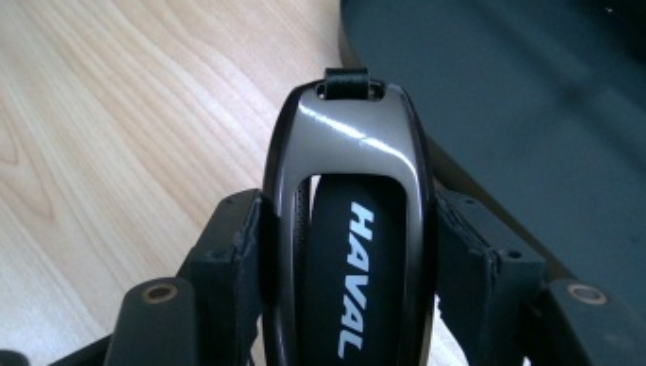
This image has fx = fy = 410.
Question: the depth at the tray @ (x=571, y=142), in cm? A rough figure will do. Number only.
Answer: 23

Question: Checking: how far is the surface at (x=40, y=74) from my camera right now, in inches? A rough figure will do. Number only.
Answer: 9

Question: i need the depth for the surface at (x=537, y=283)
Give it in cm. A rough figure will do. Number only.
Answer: 7

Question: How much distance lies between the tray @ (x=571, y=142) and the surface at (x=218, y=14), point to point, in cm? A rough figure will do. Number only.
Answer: 21

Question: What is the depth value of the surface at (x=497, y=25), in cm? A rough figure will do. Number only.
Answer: 25

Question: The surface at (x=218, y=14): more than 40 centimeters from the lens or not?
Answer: No

